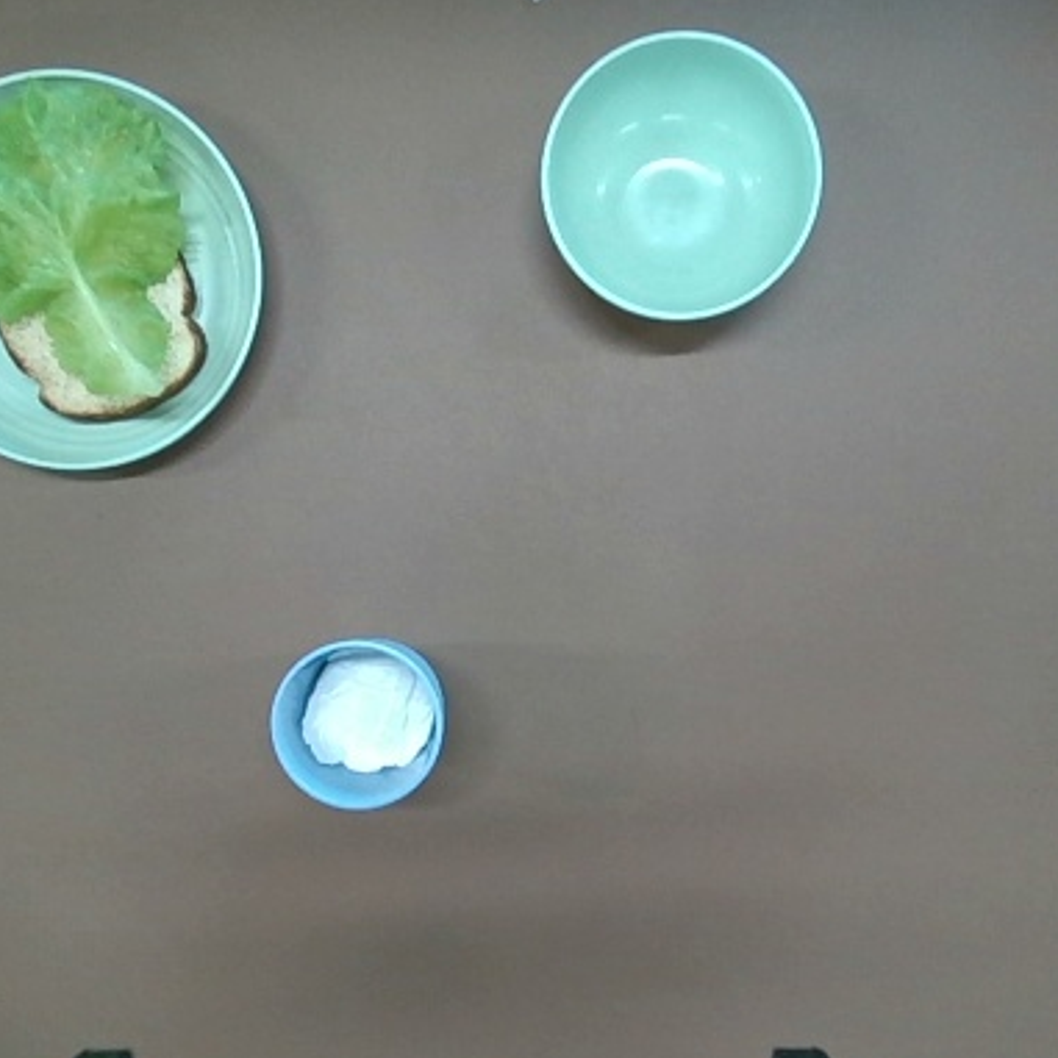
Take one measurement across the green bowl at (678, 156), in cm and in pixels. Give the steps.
True size: about 13.5 cm
Edges: (542, 176), (820, 176)
Size in pixels = 820 - 542 = 278 px
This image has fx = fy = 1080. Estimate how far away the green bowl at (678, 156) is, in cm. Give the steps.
Depth = focal length * true size / size in pixels = 1080 * 13.5 / 278 = 52.4 cm
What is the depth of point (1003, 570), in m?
0.59
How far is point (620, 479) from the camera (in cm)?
58.5
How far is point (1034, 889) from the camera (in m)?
0.61
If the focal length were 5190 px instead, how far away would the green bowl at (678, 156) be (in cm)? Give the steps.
Depth = focal length * true size / size in pixels = 5190 * 13.5 / 278 = 252.0 cm
